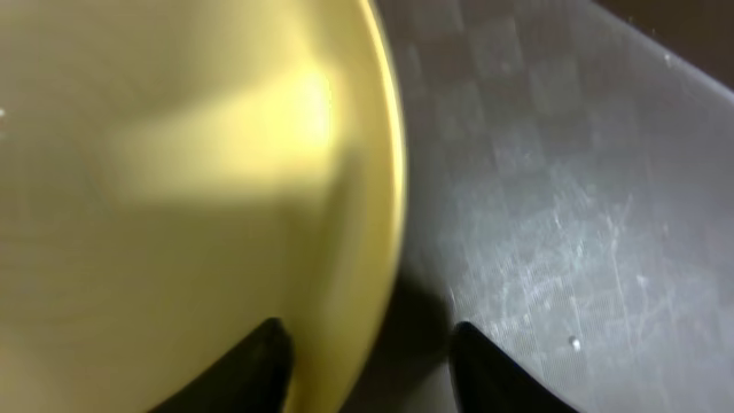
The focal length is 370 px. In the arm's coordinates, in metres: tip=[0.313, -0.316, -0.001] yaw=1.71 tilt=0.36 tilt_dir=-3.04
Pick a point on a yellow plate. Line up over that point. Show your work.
Yellow plate: pixel (187, 231)
Where the gripper would land: (366, 333)
Gap right in the image: about -0.045 m
Gap up in the image: about 0.026 m
Image right, in the arm's axes = (cos(yaw), sin(yaw)) = (cos(1.71), sin(1.71)) = (-0.139, 0.990)
Image up, in the arm's axes = (-sin(yaw), cos(yaw)) = (-0.990, -0.139)
Move = gap right * image right + gap up * image up = -0.045 * (-0.139, 0.990) + 0.026 * (-0.990, -0.139) = (-0.019, -0.048) m
New position = tip + move = (0.313, -0.316) + (-0.019, -0.048) = (0.294, -0.364) m
Length of the move = sqrt((-0.019)^2 + (-0.048)^2) = 0.052 m
Lined up already (within 0.02 m)? 0.052 >= 0.02, so no
